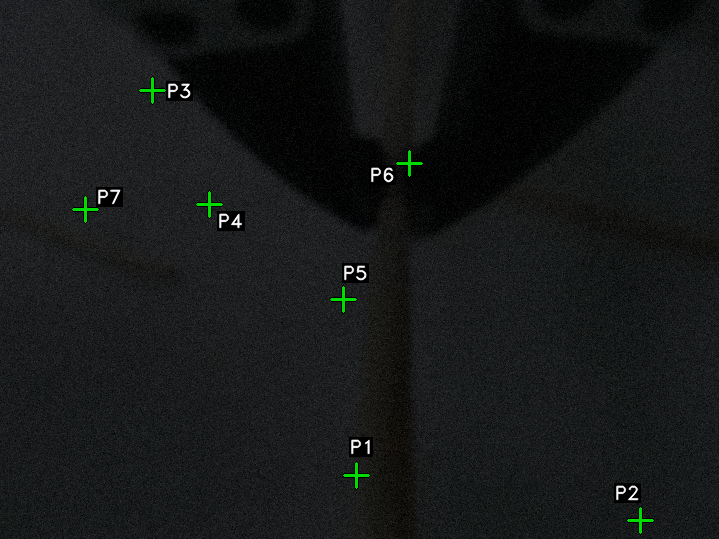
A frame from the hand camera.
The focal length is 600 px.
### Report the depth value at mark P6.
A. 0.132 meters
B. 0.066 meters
A.

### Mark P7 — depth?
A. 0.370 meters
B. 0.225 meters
B.

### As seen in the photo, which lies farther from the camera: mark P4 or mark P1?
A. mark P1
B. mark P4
B.

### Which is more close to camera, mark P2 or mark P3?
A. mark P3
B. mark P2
B.

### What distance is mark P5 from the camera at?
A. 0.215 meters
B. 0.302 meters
A.

